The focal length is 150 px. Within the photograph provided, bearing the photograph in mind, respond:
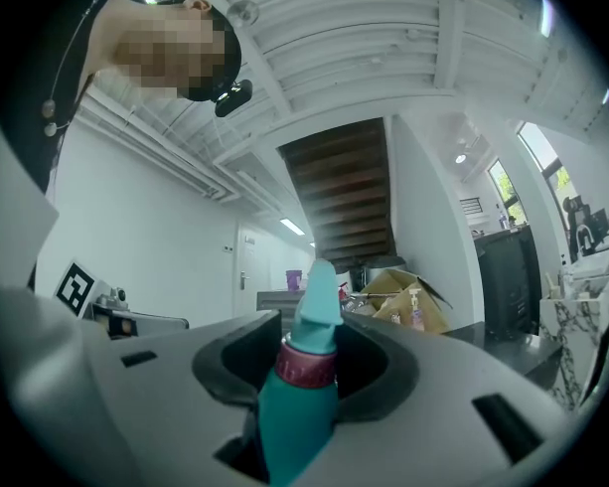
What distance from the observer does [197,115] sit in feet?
3.567

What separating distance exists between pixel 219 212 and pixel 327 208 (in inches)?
68.02

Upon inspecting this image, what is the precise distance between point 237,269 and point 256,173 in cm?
162.9

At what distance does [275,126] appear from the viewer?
122.5cm

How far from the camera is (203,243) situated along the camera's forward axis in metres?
1.921

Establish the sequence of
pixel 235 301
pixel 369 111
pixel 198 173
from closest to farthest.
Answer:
1. pixel 369 111
2. pixel 198 173
3. pixel 235 301

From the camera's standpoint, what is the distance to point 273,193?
2.631m

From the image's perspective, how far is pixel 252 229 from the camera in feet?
9.705

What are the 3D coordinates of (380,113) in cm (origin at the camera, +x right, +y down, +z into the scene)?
(73.2, -125.2, 107.7)

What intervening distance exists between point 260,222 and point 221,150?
5.811ft

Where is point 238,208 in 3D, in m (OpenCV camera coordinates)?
(-1.243, -0.664, 2.665)

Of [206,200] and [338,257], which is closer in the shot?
[206,200]

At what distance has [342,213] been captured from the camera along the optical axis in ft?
7.136

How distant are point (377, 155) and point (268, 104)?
1.314 m

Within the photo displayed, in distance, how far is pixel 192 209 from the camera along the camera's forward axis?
178.8 centimetres

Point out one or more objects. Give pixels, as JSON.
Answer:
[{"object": "spray bottle", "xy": [299, 414]}]

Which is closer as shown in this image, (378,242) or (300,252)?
(378,242)

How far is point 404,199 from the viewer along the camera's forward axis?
5.226ft
